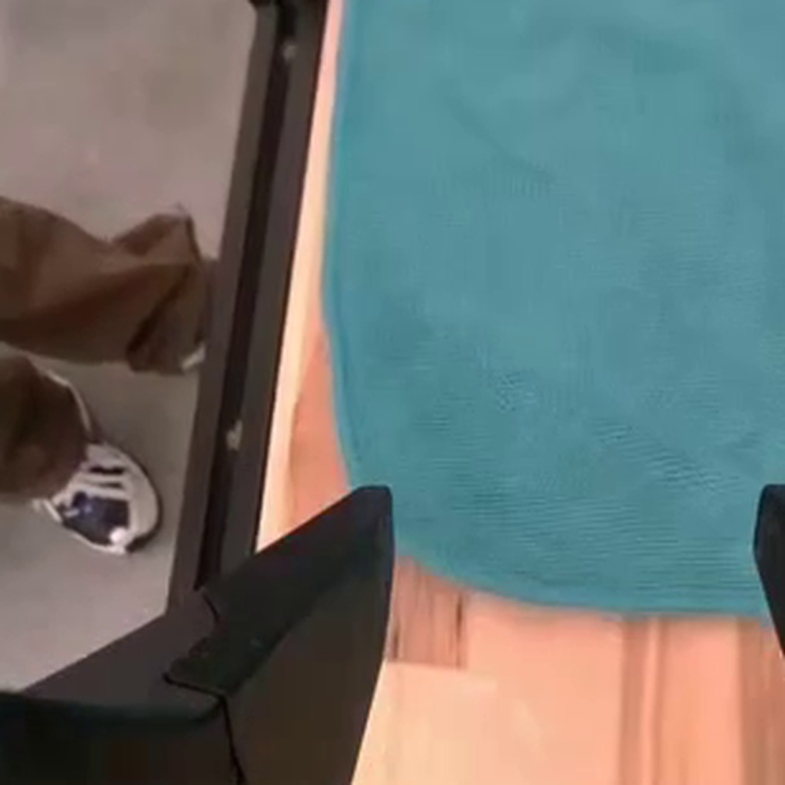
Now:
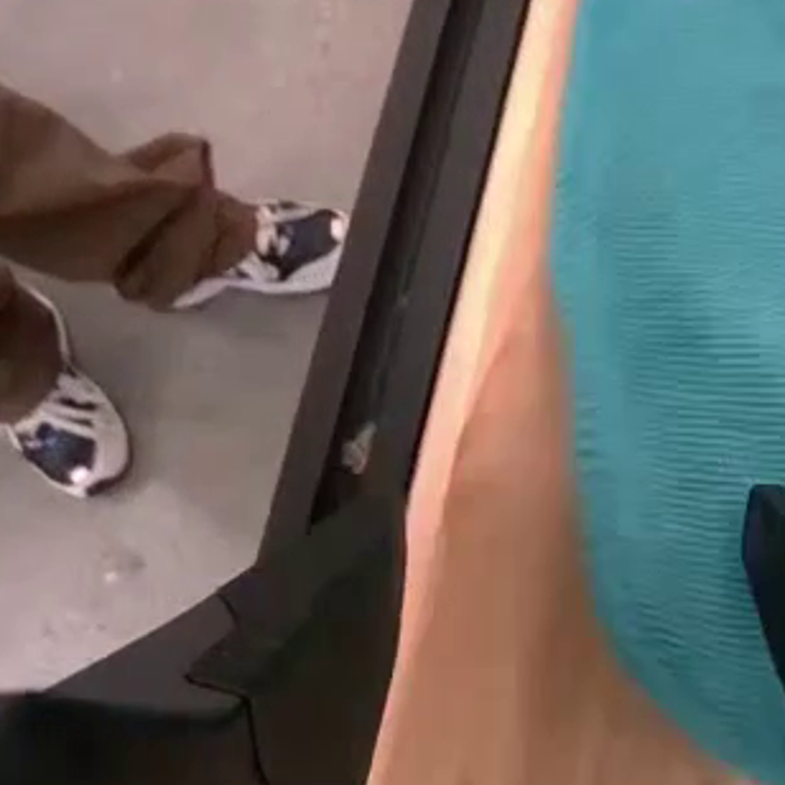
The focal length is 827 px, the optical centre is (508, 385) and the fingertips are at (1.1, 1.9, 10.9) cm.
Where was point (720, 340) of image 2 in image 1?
[437, 327]
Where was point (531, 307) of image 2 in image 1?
[326, 319]
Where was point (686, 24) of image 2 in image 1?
[402, 123]
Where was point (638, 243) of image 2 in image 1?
[382, 271]
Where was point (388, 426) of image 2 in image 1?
[251, 416]
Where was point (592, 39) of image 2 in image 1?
[344, 141]
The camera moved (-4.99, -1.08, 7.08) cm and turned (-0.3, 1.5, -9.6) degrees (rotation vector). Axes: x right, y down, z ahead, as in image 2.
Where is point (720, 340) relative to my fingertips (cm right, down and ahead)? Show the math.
Same point in image 1: (437, 327)
Lens distortion: small
Without the rotation = (437, 327) rotated by (0.3, -1.5, 9.6) degrees = (426, 310)
Disparity in x = 426 - 720 = -294 px
Pixels from centre = 426 - 508 = -82 px
Depth = (focal length · move right - pixels from centre · move ahead) / disparity = (827 · (-4.99) - (-82) · 7.08) / (-294) = (-4126.73 - (-580.56)) / (-294) = -3546.17 / (-294) = 12.1 cm
Right of the camera = (x - centre x) · depth / focal length = (720 - 508) · 12.1 / 827 = 3.1 cm
Down from the camera = (y - centre y) · depth / focal length = (340 - 385) · 12.1 / 827 = -0.7 cm
Offset = (right, down, depth) - fingertips = (3.1, -0.7, 12.1) - (1.1, 1.9, 10.9) = (2.0, -2.6, 1.2) cm
Between the fingers? no
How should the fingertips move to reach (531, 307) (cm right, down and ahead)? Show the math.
Same point in image 1: (326, 319)
Lens distortion: small
Without the rotation = (326, 319) rotated by (0.3, -1.5, 9.6) degrees = (317, 283)
Disparity in x = 317 - 531 = -214 px
Pixels from centre = 317 - 508 = -191 px
Depth = (focal length · move right - pixels from centre · move ahead) / disparity = (827 · (-4.99) - (-191) · 7.08) / (-214) = (-4126.73 - (-1352.28)) / (-214) = -2774.45 / (-214) = 13.0 cm
Right of the camera = (x - centre x) · depth / focal length = (531 - 508) · 13.0 / 827 = 0.4 cm
Down from the camera = (y - centre y) · depth / focal length = (307 - 385) · 13.0 / 827 = -1.2 cm
Offset = (right, down, depth) - fingertips = (0.4, -1.2, 13.0) - (1.1, 1.9, 10.9) = (-0.7, -3.1, 2.1) cm
Between the fingers? no
